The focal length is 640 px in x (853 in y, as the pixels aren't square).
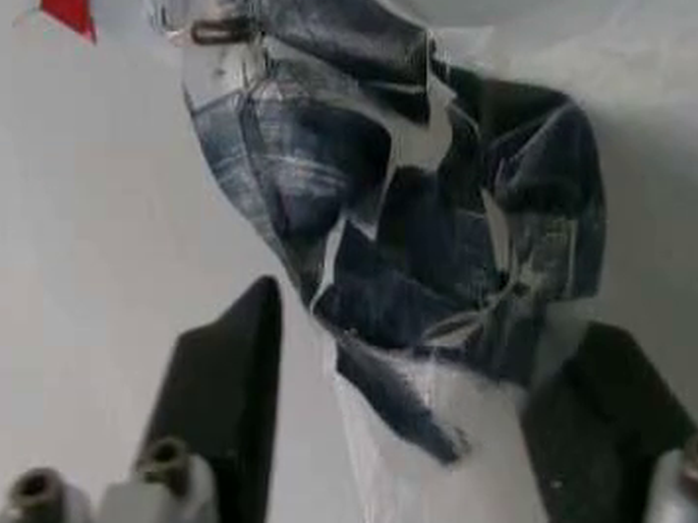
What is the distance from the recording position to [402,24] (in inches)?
5.13

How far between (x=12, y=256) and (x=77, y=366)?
4.6 centimetres

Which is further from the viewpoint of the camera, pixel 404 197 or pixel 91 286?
pixel 91 286

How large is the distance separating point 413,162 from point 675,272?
0.182 ft

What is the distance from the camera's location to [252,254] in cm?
19.8

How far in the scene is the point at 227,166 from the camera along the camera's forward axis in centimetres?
15.7

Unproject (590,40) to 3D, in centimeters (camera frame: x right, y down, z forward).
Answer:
(4.7, -3.2, 12.8)

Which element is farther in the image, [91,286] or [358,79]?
[91,286]

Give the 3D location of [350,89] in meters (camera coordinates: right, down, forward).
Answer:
(0.000, -0.028, 0.143)

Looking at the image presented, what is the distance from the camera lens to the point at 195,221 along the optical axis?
0.679ft

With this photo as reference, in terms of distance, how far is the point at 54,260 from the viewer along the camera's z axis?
25.8 cm

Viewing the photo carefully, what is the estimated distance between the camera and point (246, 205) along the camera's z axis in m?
0.157

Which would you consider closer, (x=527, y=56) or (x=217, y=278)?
(x=527, y=56)

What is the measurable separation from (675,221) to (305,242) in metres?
0.077

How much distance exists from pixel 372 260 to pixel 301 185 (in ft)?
0.085

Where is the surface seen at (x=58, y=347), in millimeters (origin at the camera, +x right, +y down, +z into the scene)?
(-131, 29, 280)

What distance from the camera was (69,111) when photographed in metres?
0.222

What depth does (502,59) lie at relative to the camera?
0.430 ft

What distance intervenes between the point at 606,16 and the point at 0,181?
235 millimetres

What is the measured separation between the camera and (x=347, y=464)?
206 mm

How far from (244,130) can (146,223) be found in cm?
8.2
